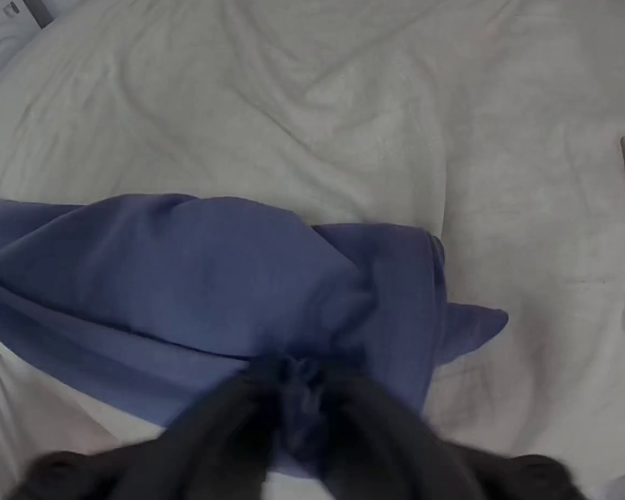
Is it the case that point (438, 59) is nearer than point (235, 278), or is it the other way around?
point (235, 278)

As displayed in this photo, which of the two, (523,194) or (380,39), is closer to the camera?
(523,194)

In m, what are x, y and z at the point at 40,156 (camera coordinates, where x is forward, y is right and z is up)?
(0.253, -0.317, 0.101)

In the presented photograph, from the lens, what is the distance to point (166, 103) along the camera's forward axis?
236 mm

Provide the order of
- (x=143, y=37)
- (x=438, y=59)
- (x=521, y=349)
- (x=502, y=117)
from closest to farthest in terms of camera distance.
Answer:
(x=521, y=349), (x=502, y=117), (x=438, y=59), (x=143, y=37)

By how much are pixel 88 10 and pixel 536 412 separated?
121.0cm

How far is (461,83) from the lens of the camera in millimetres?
192

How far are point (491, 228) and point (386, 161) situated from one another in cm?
7.0

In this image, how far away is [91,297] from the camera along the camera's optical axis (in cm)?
14.8

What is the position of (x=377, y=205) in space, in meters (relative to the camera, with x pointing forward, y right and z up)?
(0.158, 0.034, 0.023)

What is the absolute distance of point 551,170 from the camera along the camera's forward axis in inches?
6.09

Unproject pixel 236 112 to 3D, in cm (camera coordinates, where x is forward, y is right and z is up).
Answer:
(21.0, -5.7, 10.3)

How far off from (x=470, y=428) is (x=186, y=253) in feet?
0.51

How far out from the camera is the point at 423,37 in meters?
0.22

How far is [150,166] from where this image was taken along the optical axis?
20.5 centimetres

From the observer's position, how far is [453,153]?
166 millimetres

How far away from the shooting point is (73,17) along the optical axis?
592 millimetres

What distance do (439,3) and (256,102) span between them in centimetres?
24.0

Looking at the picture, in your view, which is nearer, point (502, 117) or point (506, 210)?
point (506, 210)

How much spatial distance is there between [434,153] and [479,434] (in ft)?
0.49

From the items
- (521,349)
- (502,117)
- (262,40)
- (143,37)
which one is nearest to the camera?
(521,349)

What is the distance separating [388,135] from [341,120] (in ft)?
0.11

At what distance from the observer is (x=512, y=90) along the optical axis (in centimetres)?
18.5
